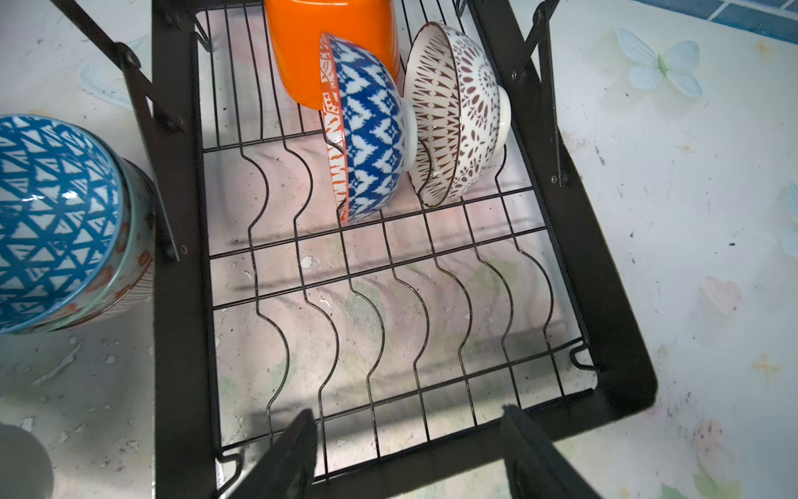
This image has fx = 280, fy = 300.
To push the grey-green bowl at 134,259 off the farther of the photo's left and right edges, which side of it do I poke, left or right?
Left.
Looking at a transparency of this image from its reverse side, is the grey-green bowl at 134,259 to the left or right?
Right.
